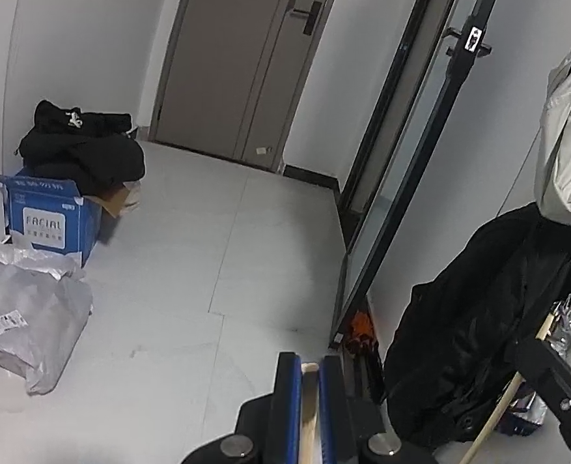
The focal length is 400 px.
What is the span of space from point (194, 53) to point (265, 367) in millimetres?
1838

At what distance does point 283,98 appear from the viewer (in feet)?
7.446

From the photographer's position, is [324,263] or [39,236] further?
[324,263]

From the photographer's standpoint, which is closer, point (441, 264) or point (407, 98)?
point (441, 264)

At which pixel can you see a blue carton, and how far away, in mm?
(55,216), 1060 mm

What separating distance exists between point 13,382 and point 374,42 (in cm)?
226.4

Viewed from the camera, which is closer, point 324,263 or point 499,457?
point 499,457

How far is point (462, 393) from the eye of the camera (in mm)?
531

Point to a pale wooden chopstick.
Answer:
(307, 451)

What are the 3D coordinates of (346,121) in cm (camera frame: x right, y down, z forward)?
(35.3, -66.0, 231.7)

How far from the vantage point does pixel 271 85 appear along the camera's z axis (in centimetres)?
223.7

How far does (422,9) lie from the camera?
1718 millimetres

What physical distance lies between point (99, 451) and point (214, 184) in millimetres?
1527

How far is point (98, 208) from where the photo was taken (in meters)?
1.241

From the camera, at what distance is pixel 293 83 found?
222.5cm

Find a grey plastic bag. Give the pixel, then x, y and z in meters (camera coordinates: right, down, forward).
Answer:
[13, 320], at (-0.620, 0.182, 0.744)

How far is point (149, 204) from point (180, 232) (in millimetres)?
246

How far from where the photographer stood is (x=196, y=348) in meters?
1.050

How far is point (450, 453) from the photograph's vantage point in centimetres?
67.3

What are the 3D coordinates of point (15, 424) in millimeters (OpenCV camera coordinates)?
(-592, 394, 651)
